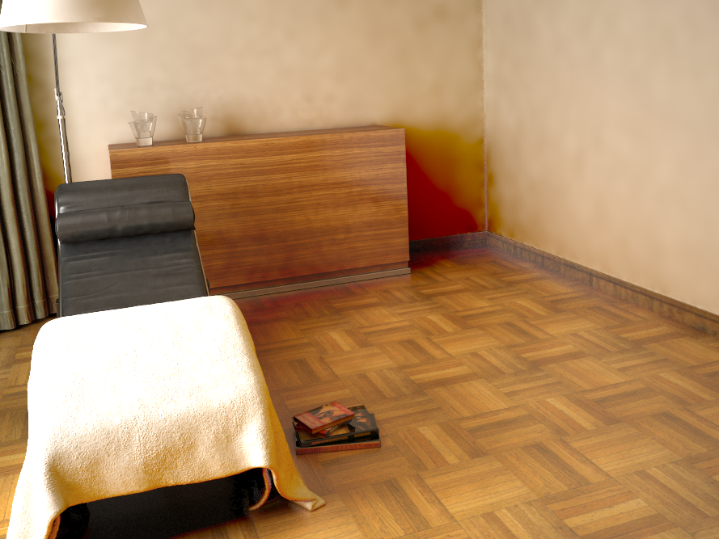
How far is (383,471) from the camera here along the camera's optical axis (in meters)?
2.30

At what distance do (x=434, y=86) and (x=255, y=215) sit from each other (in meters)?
1.56

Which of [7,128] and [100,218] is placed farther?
[7,128]

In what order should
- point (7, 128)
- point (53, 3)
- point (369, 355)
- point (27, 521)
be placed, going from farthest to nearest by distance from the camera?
1. point (7, 128)
2. point (369, 355)
3. point (53, 3)
4. point (27, 521)

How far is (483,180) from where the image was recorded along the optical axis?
16.2 feet

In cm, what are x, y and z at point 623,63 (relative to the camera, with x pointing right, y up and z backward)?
(132, 103, -349)

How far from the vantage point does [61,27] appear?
94.6 inches

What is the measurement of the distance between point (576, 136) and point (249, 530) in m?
2.82

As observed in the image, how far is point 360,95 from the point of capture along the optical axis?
4.50 metres

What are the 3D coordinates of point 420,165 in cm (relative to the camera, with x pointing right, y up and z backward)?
(41, 70, -476)

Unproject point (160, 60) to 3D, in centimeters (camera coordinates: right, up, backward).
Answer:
(-116, 121, -405)

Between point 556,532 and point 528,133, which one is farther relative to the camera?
point 528,133

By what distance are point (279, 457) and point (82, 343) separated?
66cm

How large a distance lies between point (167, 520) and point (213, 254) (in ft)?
6.72

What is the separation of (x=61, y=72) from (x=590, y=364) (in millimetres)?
3140

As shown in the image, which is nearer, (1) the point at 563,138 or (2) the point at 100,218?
(2) the point at 100,218

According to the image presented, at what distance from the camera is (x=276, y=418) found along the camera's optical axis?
208cm

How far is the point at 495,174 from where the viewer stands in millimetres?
4826

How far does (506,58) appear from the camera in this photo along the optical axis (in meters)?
4.47

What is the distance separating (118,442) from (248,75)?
285 cm

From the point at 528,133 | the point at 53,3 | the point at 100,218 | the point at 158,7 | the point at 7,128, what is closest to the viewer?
the point at 53,3

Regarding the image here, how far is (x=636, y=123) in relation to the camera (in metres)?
3.47

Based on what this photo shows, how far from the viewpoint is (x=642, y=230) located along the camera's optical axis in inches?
140
